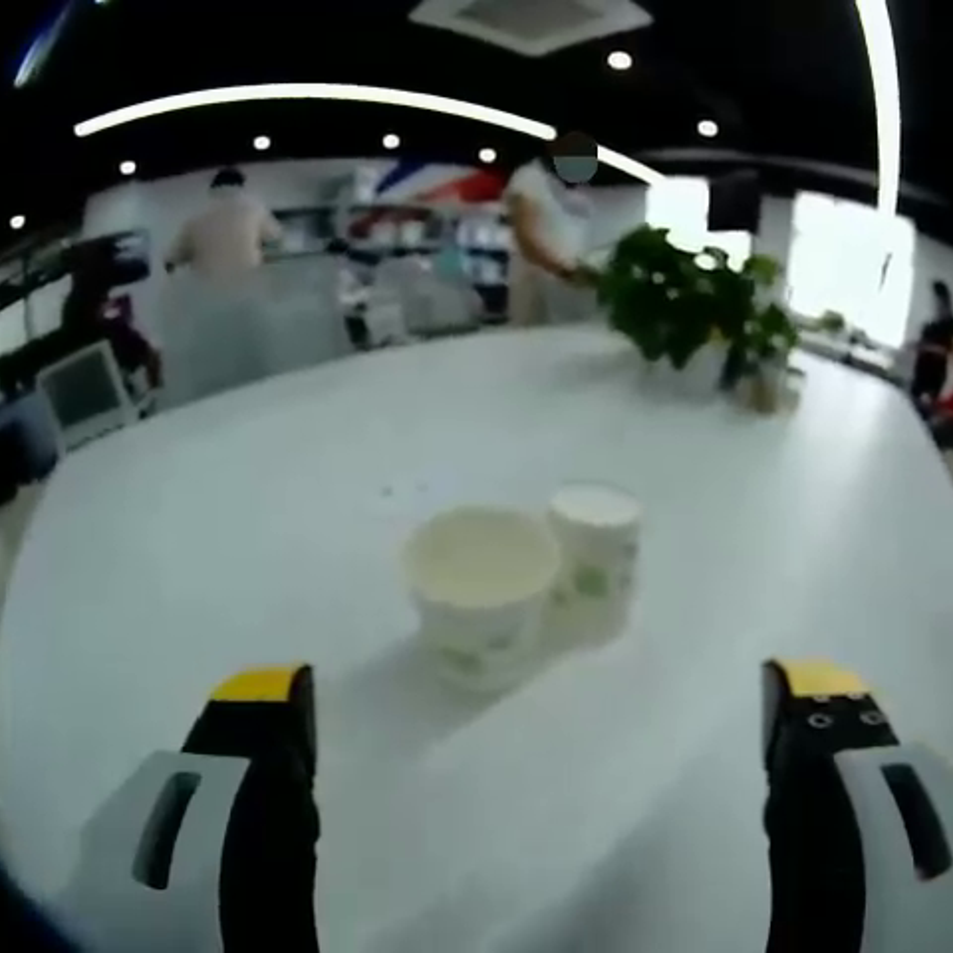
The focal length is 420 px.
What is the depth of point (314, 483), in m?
0.395
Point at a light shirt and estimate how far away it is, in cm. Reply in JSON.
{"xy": [221, 239], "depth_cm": 133.7}
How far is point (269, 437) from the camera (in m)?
0.493
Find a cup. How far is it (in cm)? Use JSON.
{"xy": [481, 564], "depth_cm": 19.0}
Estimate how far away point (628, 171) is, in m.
4.364
